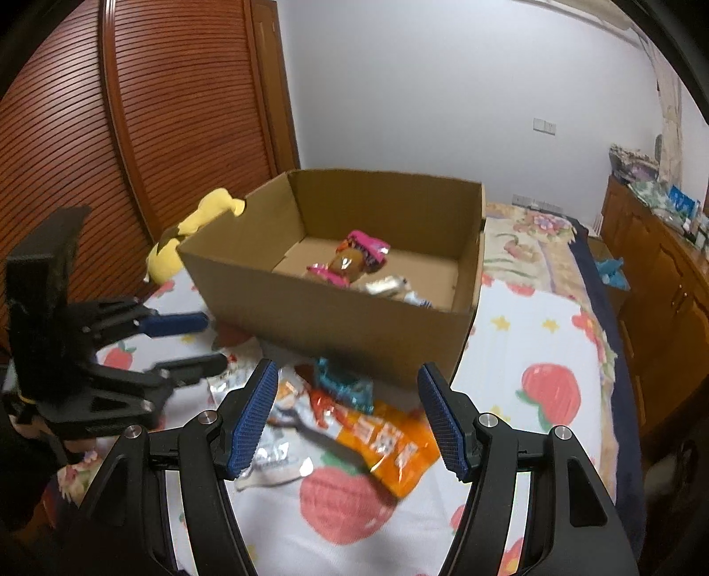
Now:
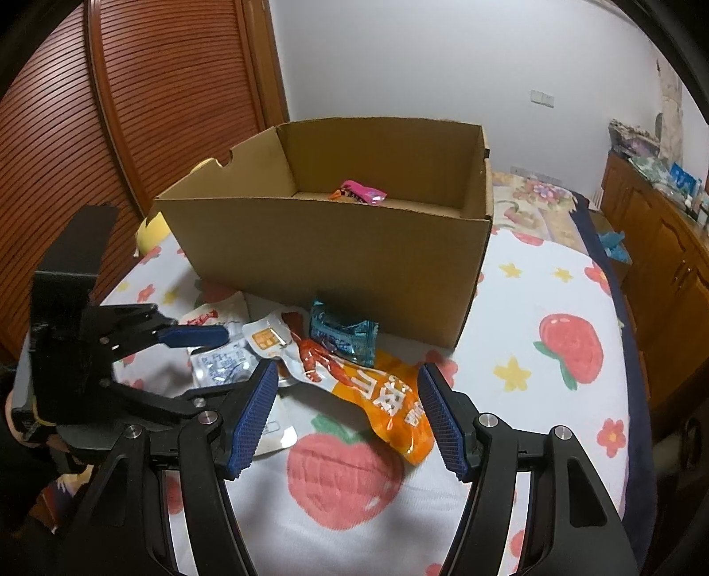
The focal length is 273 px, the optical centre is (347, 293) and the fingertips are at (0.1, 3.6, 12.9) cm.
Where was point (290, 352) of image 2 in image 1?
[302, 401]
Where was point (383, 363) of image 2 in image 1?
[381, 410]
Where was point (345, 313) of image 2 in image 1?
[348, 371]
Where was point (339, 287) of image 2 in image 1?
[345, 347]
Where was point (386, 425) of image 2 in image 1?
[379, 465]
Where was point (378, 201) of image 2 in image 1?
[382, 253]
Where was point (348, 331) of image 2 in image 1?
[350, 387]
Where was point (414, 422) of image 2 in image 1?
[403, 463]
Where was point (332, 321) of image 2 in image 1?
[336, 379]
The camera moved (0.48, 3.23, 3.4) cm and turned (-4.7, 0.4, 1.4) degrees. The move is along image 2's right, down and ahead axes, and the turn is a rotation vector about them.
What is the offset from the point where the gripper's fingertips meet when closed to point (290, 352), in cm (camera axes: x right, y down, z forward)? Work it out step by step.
Match in image 1: (302, 401)
Lens distortion: too large to triangulate
Depth by eye ≈ 19.7 cm
Right of the camera ≈ -4.3 cm
Down from the camera ≈ 4.4 cm
From the fingertips = (right, down, depth) − fingertips = (-4.3, 4.4, 19.7) − (0.1, 3.6, 12.9) = (-4.4, 0.8, 6.8) cm
Would the fingertips close on that exact spot? no
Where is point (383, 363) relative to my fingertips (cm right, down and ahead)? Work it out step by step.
Match in image 1: (381, 410)
Lens distortion: too large to triangulate
Depth by eye ≈ 19.8 cm
Right of the camera ≈ 2.7 cm
Down from the camera ≈ 5.2 cm
From the fingertips = (right, down, depth) − fingertips = (2.7, 5.2, 19.8) − (0.1, 3.6, 12.9) = (2.6, 1.6, 6.9) cm
Would the fingertips close on that exact spot? no
